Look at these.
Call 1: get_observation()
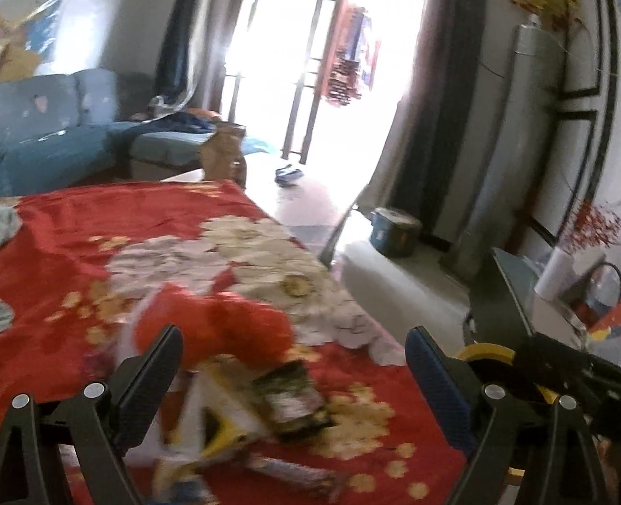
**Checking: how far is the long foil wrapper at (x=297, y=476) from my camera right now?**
Roughly 16.1cm.

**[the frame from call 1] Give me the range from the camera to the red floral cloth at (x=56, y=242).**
Roughly 31.5cm.

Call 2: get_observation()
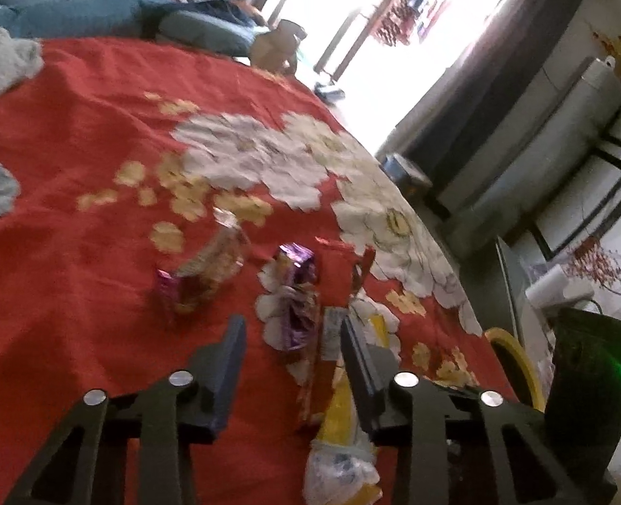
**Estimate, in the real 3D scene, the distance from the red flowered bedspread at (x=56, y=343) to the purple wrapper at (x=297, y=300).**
Roughly 13.1cm.

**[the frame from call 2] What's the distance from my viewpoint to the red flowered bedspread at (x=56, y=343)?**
Roughly 8.5cm.

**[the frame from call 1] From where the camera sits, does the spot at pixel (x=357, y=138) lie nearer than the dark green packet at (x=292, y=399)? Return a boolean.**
False

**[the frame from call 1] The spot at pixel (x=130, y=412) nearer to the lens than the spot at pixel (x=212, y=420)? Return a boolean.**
True

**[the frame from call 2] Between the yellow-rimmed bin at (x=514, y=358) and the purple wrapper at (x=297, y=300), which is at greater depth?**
The yellow-rimmed bin.

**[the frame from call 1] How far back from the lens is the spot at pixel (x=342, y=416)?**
Roughly 22.6cm.

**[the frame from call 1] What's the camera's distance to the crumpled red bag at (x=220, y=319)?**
Roughly 20.3cm.

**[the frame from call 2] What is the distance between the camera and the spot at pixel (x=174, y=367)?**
Roughly 12.5cm.

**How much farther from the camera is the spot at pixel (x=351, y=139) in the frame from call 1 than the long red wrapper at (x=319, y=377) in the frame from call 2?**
257.1cm.

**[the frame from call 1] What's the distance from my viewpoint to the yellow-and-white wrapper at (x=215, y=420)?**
Roughly 18.0cm.

